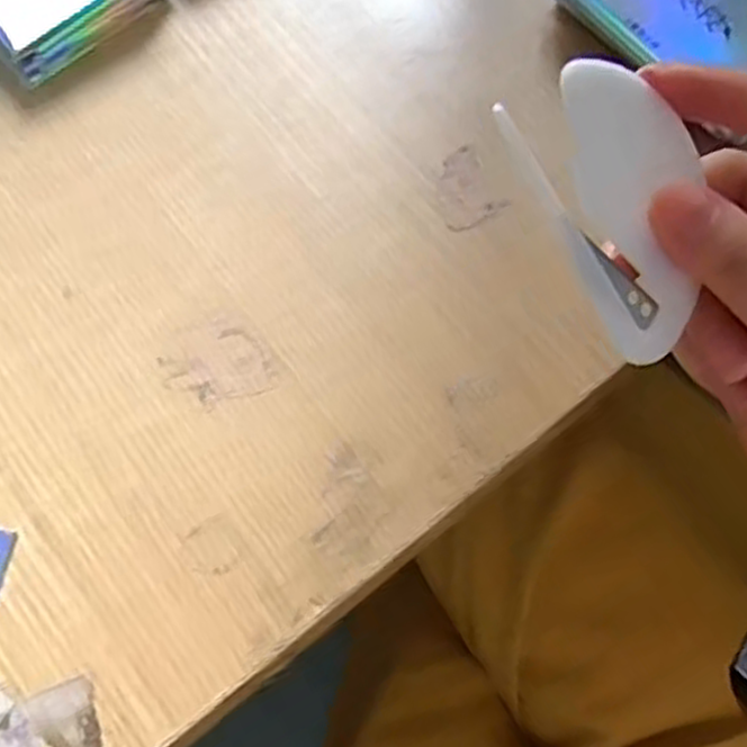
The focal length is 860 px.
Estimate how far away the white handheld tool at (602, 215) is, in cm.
21.1
